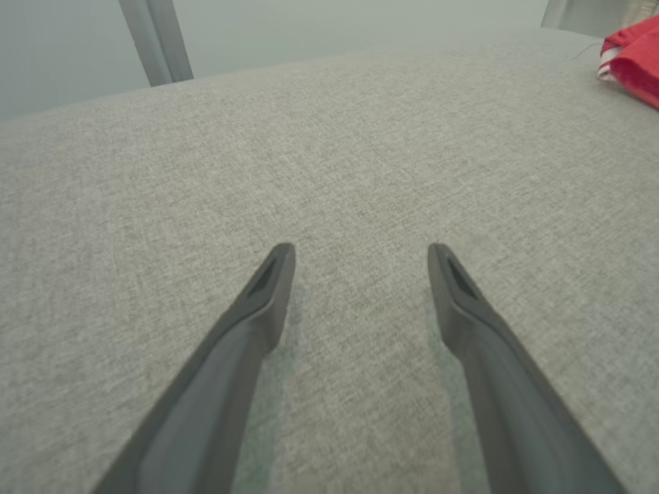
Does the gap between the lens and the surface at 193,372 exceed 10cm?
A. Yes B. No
B

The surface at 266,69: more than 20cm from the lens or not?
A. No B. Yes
B

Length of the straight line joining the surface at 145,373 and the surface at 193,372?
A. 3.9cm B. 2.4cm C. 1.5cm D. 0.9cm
A

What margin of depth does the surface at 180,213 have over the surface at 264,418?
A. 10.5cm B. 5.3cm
B

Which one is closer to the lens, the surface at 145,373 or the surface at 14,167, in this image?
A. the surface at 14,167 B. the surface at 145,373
B

